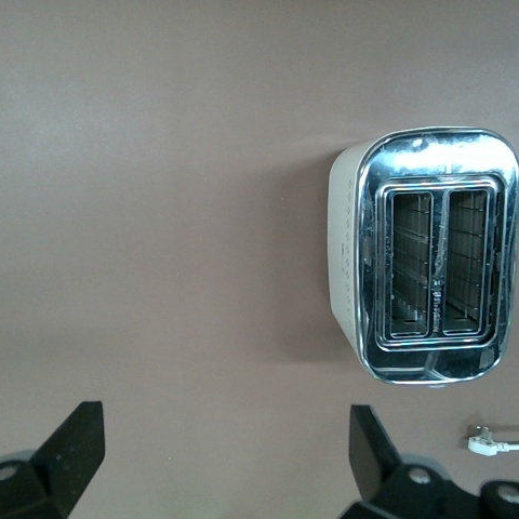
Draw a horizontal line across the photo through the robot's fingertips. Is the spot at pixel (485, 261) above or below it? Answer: Above.
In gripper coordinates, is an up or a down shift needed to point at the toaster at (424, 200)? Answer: Up.
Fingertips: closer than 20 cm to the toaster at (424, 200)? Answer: Nope.
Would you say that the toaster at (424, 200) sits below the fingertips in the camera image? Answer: Nope.
